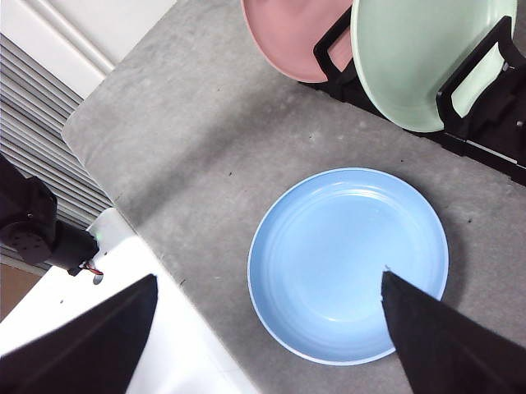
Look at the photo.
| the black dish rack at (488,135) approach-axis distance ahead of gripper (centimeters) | 26.2 |
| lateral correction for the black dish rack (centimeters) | right 21.7 |
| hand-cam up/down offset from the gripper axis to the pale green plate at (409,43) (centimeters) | up 8.0 |
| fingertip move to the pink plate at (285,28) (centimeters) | right 2.0, up 10.0, forward 41.4 |
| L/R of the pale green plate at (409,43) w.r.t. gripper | right |
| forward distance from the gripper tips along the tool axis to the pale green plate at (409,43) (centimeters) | 28.4 |
